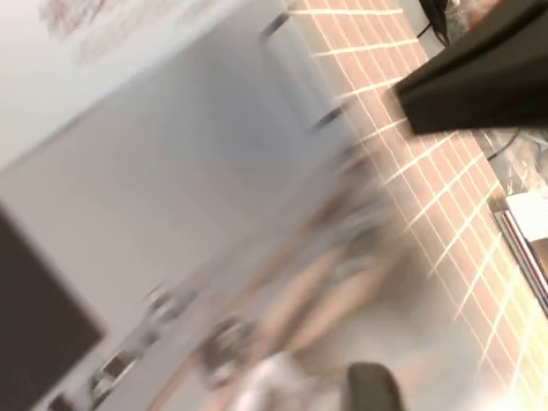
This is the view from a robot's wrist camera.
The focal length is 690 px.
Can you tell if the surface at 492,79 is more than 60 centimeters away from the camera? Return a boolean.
False
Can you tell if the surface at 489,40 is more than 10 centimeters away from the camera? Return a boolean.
True
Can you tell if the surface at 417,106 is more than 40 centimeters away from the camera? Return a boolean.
False
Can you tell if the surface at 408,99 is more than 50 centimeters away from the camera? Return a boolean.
False
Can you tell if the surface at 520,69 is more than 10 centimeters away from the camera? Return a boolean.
True
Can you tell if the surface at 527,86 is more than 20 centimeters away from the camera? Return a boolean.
True
